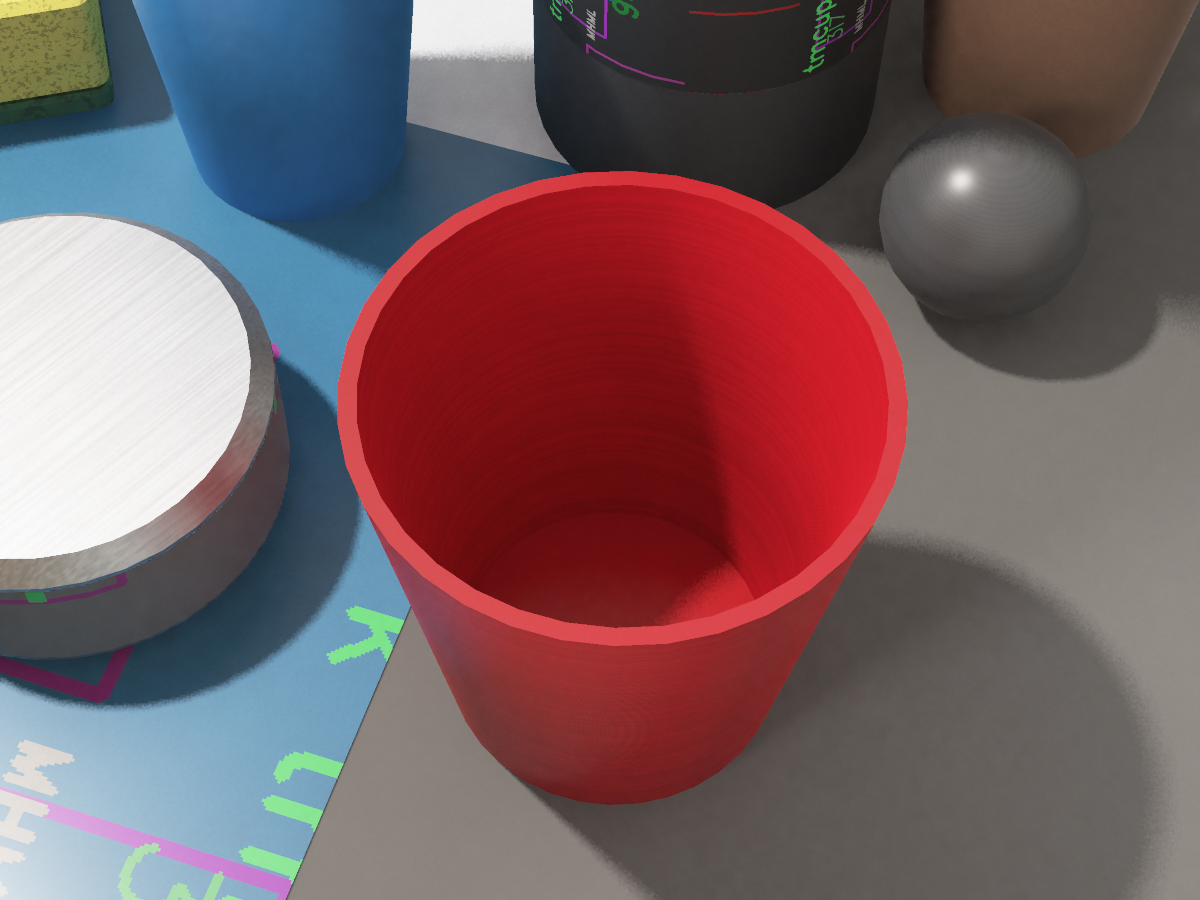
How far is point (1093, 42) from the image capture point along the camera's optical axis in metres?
0.458

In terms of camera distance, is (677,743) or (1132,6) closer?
(677,743)

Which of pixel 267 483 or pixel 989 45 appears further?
pixel 989 45

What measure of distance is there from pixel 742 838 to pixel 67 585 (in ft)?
0.424

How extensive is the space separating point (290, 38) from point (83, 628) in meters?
0.117

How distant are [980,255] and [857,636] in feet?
0.257

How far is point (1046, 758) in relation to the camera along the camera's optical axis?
419mm

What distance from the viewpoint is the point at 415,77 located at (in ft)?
1.661

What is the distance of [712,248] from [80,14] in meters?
0.167

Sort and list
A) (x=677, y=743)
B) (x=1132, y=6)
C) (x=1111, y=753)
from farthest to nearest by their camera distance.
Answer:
(x=1132, y=6)
(x=1111, y=753)
(x=677, y=743)

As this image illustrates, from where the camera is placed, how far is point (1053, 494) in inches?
17.70

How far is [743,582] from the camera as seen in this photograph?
1.422 ft

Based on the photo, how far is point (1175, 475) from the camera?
45.2cm

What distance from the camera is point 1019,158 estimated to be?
44.1 cm

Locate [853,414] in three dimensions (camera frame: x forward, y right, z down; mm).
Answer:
(373, 42, -6)

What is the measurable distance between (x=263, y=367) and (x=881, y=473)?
132 mm

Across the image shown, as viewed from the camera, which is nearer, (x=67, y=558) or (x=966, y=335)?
(x=67, y=558)

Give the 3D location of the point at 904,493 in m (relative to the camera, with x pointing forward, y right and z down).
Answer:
(0.449, 0.061, 0.009)

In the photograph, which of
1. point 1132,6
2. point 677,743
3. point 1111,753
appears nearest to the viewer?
point 677,743

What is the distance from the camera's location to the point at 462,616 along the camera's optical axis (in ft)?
1.120

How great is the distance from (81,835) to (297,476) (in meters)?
0.084

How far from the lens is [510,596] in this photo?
0.431 m

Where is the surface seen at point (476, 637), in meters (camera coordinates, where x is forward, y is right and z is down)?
(0.347, -0.019, 0.029)
